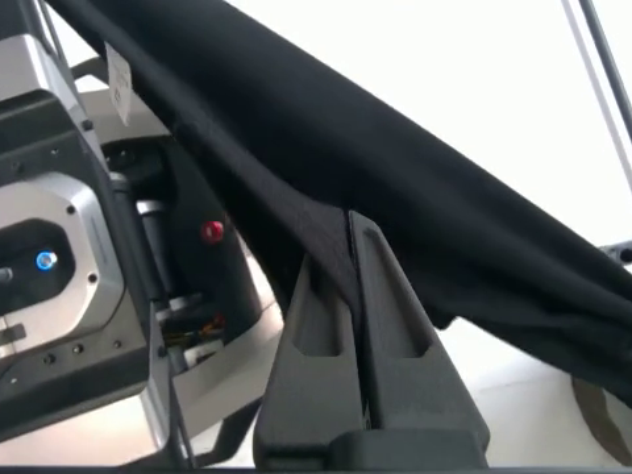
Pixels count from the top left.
How far does the spot at [65, 261] sit from the spot at [28, 240], in cm?
Answer: 3.5 cm.
Could you tell me how far apart the spot at [65, 117] and the spot at [65, 161] really are, in cm?
Answer: 3.7 cm.
Given 19 cm, is the spot at [127, 220] nearer the camera than that? (yes/no)
Answer: No.
Distance of the spot at [28, 240] from the lens, in cm?
Answer: 35.3 cm.
Camera-to-spot at [21, 36] range, in cm?
Answer: 33.8 cm.
At what distance from the camera does the spot at [65, 161] appear, in cm?
Answer: 36.3 cm.
